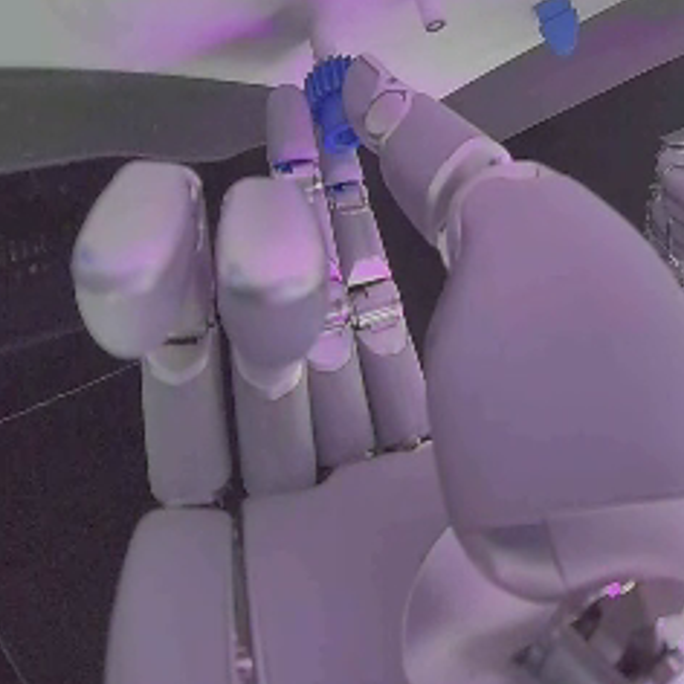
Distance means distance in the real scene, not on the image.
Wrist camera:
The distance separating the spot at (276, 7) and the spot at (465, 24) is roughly 10.2 cm.
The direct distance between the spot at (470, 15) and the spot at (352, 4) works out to 7.0 cm.
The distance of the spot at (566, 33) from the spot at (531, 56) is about 9.4 cm.
